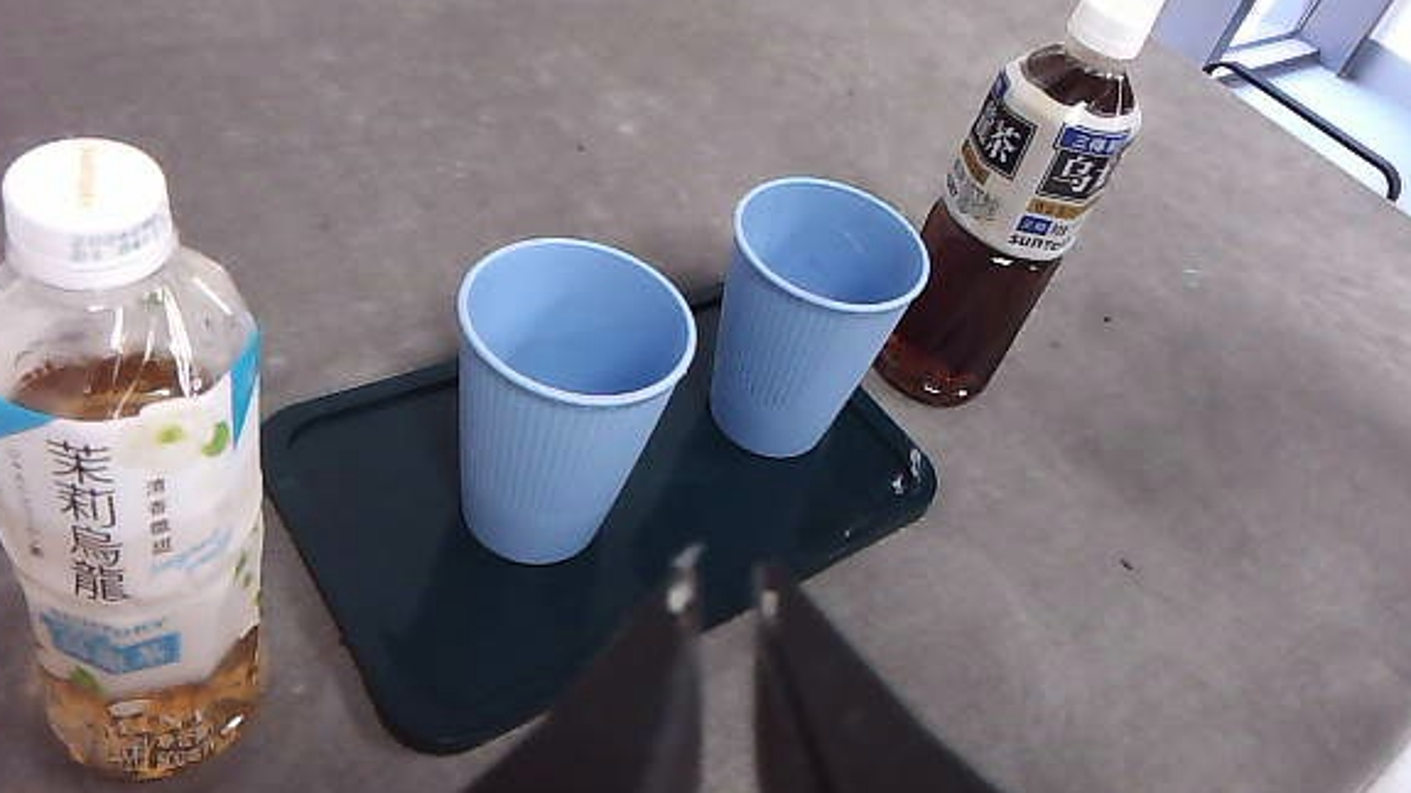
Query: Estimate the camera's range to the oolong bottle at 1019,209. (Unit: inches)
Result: 18.4 in
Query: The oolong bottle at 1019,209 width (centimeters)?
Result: 6.1 cm
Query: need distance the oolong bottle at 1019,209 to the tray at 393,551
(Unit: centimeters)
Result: 28.6 cm
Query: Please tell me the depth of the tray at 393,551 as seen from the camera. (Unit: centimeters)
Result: 42.4 cm
